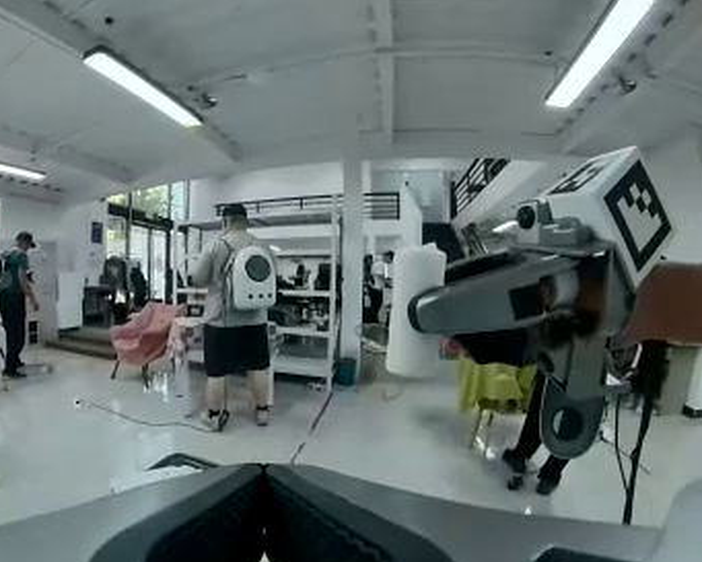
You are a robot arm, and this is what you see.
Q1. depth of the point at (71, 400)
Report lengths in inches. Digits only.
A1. 74.6

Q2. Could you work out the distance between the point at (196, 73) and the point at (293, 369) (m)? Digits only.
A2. 2.940

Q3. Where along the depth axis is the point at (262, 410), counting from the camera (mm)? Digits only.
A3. 2152

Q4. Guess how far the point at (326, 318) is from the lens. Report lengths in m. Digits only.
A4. 3.186

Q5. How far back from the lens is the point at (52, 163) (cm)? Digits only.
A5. 277.5

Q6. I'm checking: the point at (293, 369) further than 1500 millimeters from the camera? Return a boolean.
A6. true

